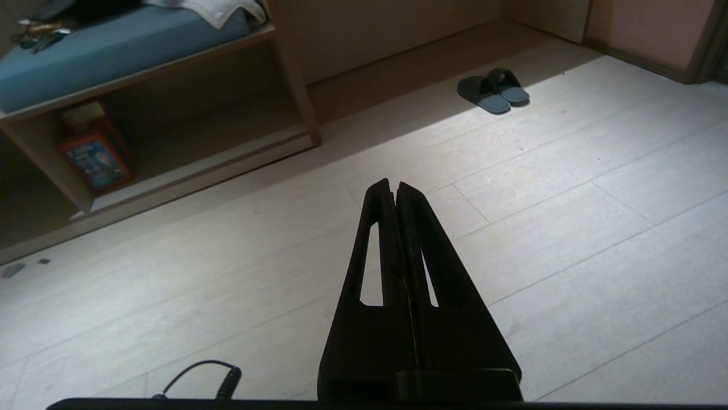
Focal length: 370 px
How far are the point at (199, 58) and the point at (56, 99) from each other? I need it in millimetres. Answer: 400
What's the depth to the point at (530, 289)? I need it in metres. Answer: 0.798
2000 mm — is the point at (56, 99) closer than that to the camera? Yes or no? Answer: Yes.
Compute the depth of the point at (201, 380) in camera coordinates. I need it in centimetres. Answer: 78.7
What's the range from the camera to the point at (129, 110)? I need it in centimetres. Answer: 149.3
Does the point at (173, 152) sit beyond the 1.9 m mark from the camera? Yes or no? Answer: No.
